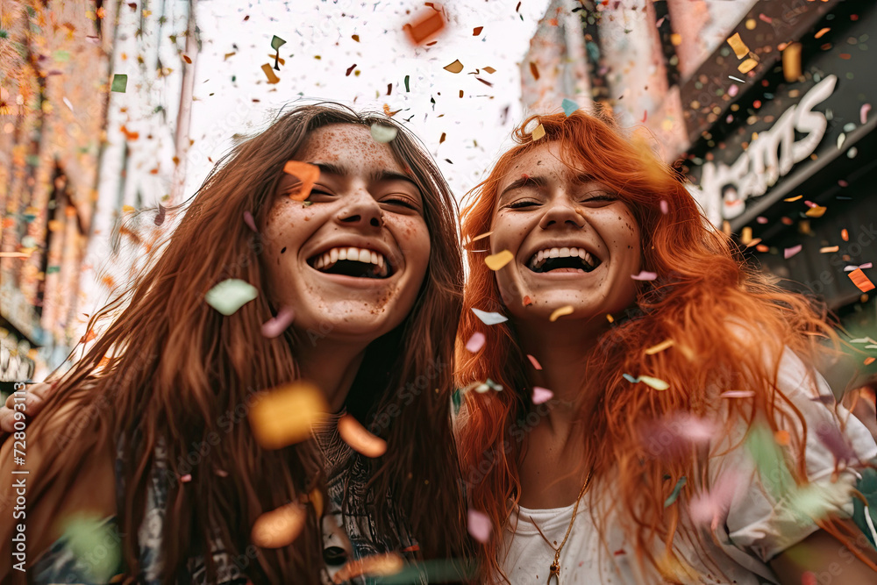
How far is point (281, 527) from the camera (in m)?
0.529
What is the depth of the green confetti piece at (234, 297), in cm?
57.2
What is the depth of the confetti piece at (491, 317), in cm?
65.6
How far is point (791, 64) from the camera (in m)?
1.134
